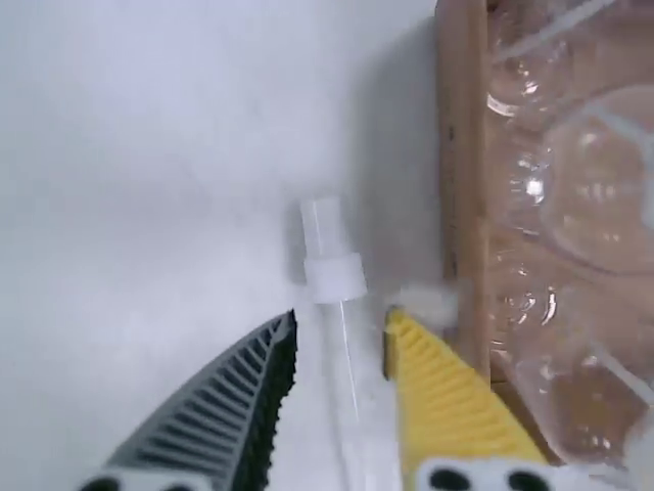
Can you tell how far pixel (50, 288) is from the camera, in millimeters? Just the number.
189
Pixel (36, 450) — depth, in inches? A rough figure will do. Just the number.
8
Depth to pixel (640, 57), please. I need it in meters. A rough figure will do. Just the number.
0.16
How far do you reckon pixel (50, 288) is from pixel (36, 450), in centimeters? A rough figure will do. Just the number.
8
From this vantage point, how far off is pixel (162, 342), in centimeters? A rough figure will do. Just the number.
19
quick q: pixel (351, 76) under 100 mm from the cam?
Nope
